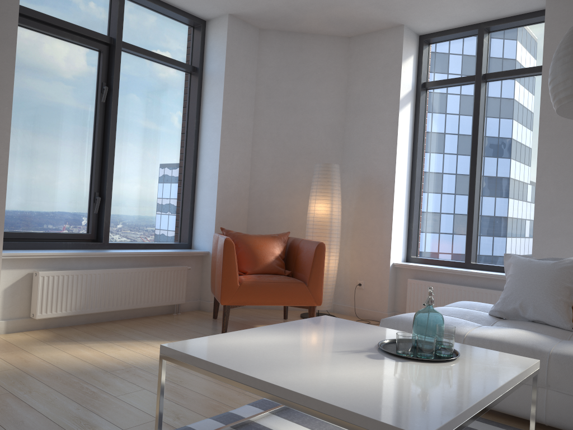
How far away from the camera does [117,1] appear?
4.47 meters

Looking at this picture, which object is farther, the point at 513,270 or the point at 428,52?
the point at 428,52

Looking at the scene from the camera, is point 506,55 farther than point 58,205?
Yes

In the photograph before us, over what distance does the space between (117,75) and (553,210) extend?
3910 mm

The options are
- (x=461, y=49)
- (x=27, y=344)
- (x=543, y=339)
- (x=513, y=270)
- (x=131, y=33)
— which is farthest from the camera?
(x=461, y=49)

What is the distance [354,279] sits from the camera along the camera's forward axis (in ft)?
17.1

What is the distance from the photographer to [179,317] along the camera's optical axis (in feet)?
15.1

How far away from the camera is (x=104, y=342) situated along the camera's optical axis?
11.7 ft

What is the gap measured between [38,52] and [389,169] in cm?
333

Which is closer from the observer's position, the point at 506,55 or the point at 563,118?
the point at 563,118

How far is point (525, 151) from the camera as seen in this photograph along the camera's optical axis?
4632 millimetres

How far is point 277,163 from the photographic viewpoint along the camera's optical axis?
5.34 metres

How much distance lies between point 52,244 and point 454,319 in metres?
3.16

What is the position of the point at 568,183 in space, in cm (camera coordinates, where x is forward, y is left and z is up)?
(398, -226, 25)

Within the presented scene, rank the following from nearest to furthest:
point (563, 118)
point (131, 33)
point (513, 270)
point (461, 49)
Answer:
point (513, 270) < point (563, 118) < point (131, 33) < point (461, 49)

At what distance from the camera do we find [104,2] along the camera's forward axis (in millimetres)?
4475

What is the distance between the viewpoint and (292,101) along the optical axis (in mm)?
5360

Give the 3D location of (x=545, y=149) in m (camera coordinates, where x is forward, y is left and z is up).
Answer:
(4.10, -2.14, 0.54)

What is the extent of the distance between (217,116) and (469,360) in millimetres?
3719

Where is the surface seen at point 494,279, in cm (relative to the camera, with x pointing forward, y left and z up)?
(445, -187, -58)

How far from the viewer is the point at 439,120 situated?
5.19 metres

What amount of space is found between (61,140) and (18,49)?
30.2 inches

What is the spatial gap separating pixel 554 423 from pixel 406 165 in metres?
3.18
